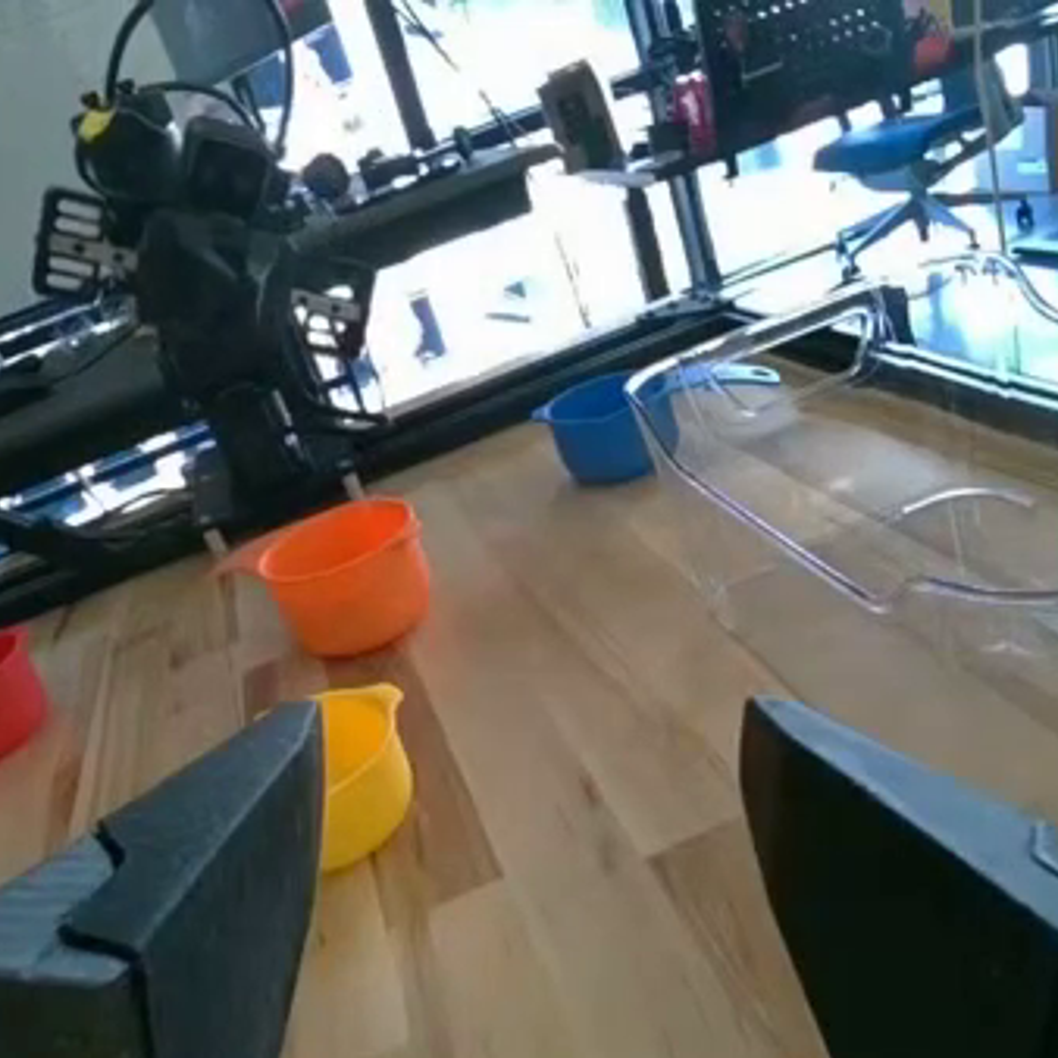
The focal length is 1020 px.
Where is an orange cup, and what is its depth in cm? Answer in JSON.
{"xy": [361, 580], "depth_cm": 50.0}
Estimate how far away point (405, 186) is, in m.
1.15
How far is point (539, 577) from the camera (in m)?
0.54
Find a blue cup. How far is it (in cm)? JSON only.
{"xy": [599, 439], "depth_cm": 59.7}
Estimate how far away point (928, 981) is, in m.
0.07
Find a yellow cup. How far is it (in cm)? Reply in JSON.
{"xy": [370, 777], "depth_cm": 36.7}
